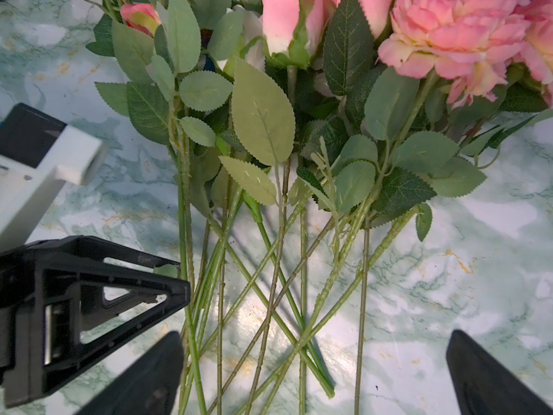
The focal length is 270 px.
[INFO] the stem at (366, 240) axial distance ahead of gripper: 12 centimetres
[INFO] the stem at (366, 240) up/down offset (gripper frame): down: 5 centimetres
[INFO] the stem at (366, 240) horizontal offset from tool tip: right: 5 centimetres
